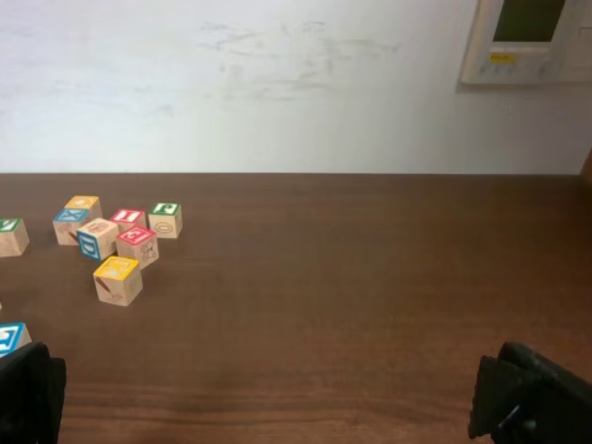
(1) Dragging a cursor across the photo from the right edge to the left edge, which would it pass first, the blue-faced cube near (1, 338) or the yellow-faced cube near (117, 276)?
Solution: The yellow-faced cube.
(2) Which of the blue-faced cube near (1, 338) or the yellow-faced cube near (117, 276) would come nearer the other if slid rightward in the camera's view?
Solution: The blue-faced cube.
